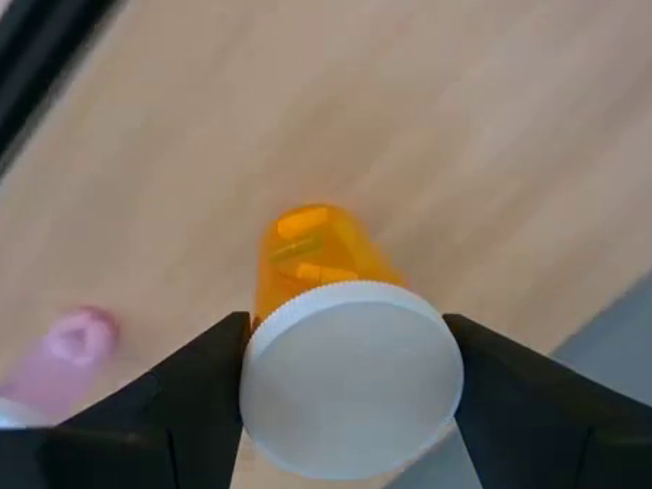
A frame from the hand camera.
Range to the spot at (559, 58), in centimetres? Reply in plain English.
In camera coordinates, the spot at (559, 58) has a depth of 15.0 centimetres.
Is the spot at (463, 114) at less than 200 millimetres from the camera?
Yes
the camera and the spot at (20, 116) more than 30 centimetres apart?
No
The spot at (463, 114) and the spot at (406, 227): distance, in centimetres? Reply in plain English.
A string stretched from the spot at (463, 114) to the spot at (406, 227) would measure 4.2 centimetres.
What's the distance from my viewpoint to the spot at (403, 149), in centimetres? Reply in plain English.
The camera is separated from the spot at (403, 149) by 15.7 centimetres.
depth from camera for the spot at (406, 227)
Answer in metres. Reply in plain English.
Relative to the camera, the spot at (406, 227) sits at a depth of 0.166 metres.
